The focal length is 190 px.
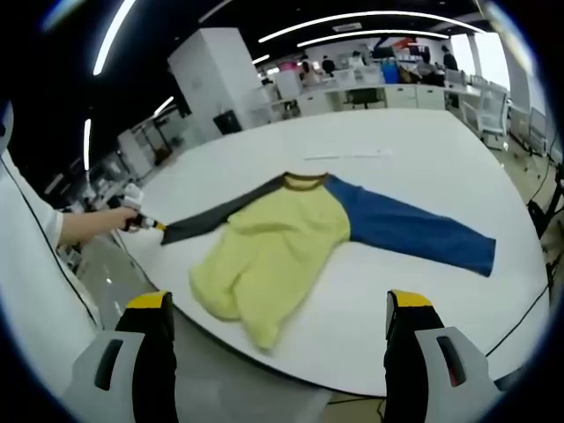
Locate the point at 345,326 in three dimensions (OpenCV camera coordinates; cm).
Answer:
(9.3, 15.9, 21.4)

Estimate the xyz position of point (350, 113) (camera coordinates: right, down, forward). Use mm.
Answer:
(408, -567, 906)

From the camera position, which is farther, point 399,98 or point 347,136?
point 399,98

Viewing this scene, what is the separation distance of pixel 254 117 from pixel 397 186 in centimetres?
305.3

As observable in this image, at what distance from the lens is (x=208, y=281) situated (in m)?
0.34

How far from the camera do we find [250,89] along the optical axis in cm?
276.3

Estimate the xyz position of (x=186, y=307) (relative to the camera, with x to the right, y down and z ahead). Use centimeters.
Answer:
(-19.5, 20.0, 32.5)

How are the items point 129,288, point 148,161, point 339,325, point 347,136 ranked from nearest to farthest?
point 339,325, point 129,288, point 347,136, point 148,161

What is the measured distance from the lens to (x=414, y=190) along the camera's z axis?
0.34 meters

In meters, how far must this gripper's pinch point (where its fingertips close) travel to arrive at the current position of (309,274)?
0.17

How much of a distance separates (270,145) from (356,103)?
2.77 m

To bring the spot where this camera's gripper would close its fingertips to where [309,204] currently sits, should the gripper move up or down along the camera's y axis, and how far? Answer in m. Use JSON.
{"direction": "up", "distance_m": 0.073}

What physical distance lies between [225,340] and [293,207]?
1.060 ft

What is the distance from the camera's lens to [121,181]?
4.33 metres

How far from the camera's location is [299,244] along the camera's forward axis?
13.68 inches

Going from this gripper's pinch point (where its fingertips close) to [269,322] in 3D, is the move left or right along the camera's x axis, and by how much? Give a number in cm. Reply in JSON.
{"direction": "left", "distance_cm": 2.5}

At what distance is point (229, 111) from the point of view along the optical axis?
2547 mm

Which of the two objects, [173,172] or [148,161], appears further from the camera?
[148,161]

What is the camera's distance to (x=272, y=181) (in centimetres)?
56.7

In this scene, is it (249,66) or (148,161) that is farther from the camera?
(148,161)

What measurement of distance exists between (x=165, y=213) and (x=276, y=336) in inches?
28.62

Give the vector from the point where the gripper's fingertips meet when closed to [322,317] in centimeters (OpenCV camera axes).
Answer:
(5.3, 9.8, 10.9)

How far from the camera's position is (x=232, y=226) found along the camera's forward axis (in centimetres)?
45.3

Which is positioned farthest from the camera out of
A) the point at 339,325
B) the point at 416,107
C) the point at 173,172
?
the point at 416,107

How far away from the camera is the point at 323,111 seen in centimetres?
216.5

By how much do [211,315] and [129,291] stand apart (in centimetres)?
37.8

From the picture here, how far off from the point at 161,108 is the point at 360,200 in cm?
657.0
